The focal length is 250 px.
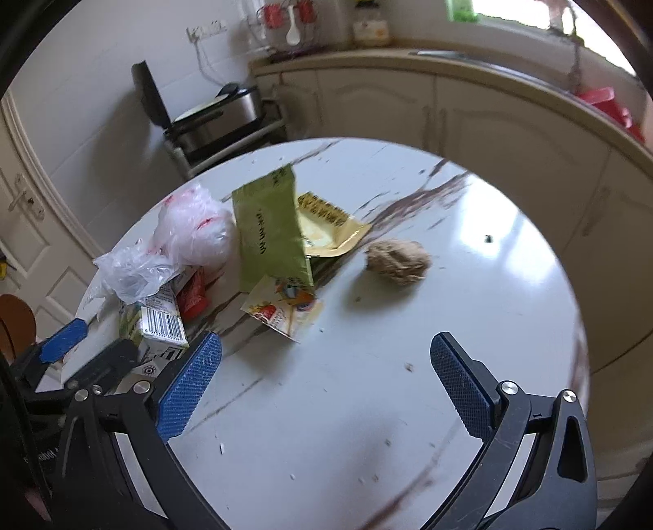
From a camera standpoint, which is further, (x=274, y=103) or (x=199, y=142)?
(x=274, y=103)

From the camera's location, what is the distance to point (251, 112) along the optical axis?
79.7 cm

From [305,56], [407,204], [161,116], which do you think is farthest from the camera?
[305,56]

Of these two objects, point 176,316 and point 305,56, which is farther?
point 305,56

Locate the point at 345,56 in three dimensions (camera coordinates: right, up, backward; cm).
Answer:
(7.0, 62.6, -57.0)

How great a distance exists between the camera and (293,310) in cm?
15.8

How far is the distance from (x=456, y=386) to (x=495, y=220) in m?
0.190

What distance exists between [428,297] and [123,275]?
22.7cm

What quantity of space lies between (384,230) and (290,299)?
10.7 centimetres

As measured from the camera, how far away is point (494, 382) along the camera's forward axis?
65mm

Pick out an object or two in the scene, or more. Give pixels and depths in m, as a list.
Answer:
- yellow packet [327,224]: 0.211 m

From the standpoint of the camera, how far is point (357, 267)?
0.649ft

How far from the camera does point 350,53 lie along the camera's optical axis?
635 millimetres

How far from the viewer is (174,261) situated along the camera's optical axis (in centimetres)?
16.6

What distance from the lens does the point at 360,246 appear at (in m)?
0.211

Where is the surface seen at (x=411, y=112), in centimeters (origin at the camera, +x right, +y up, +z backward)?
(24.0, 40.7, -56.3)

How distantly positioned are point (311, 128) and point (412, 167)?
80.2 cm

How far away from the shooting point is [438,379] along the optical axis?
132 millimetres
